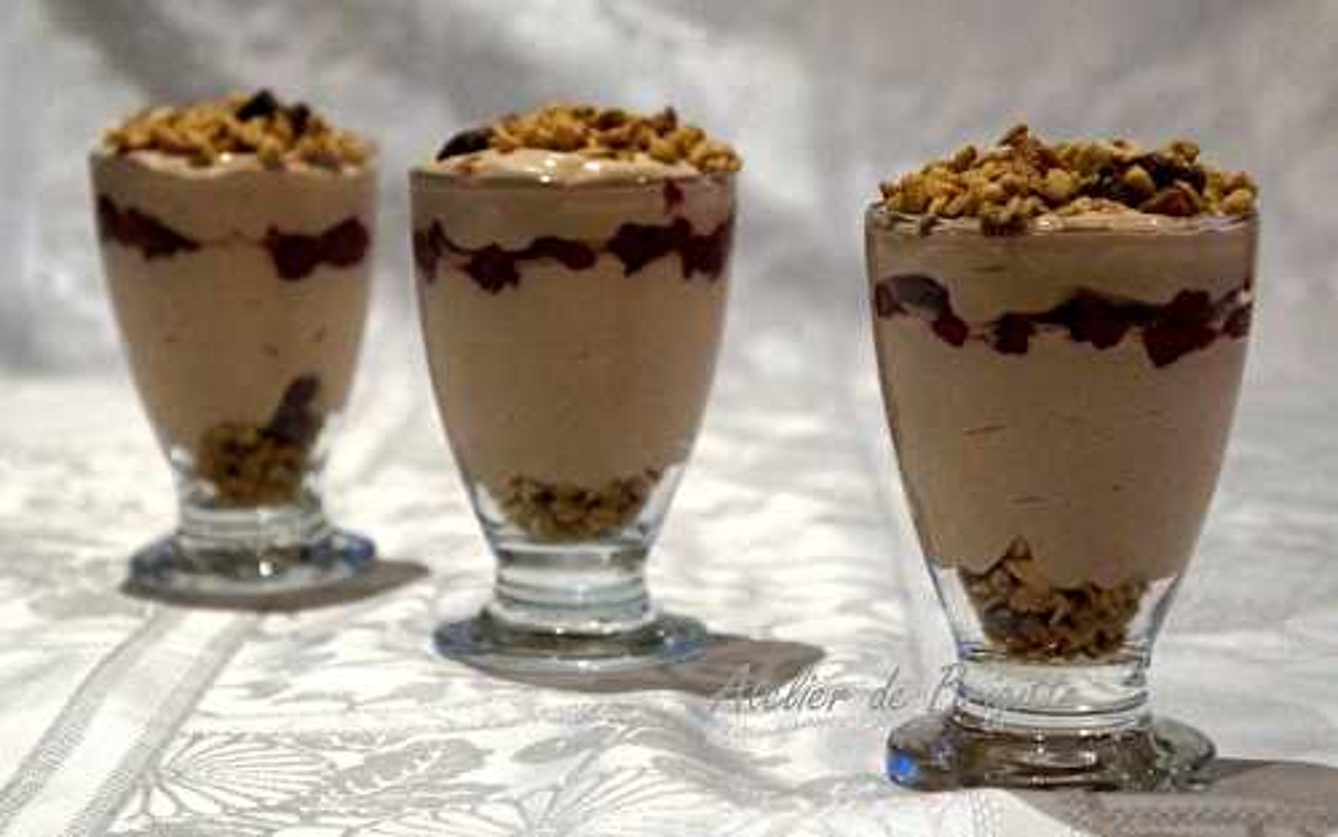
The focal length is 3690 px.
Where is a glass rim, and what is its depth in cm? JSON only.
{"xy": [1053, 225], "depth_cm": 63.3}
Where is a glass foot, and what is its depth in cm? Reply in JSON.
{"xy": [1047, 758], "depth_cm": 66.1}
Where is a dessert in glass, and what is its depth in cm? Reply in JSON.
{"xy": [1061, 437], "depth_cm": 64.7}
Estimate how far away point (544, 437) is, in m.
0.740
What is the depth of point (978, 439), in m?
0.653
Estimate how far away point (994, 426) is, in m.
0.650
